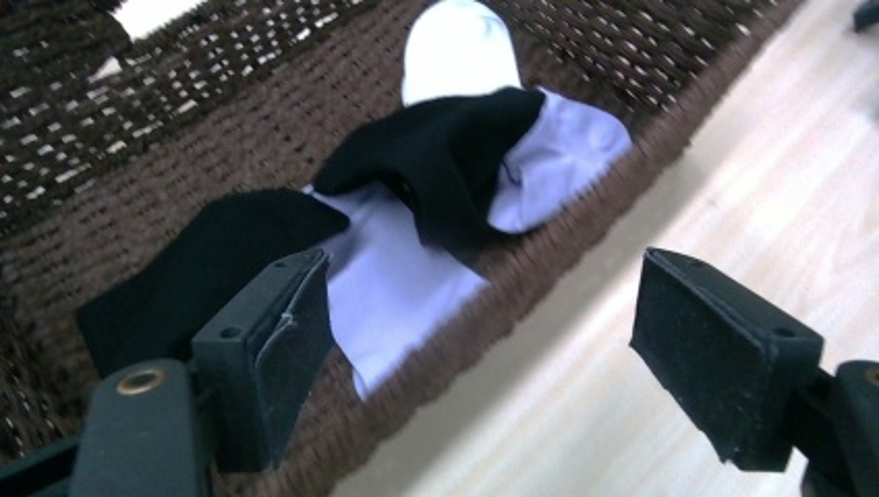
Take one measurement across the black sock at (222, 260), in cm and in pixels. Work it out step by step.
Physical size ≈ 13.7 cm
Opposite edges: (94, 364), (303, 195)
Size in pixels = √((303 - 94)² + (364 - 195)²) = 269 px
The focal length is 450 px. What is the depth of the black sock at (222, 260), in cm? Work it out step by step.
Distance from the camera = focal length · physical size / size in pixels = 450 · 13.7 / 269 = 22.9 cm
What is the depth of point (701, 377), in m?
0.078
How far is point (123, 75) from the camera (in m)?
0.261
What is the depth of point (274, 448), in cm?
7.2
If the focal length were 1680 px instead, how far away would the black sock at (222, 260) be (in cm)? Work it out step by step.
Distance from the camera = focal length · physical size / size in pixels = 1680 · 13.7 / 269 = 85.6 cm
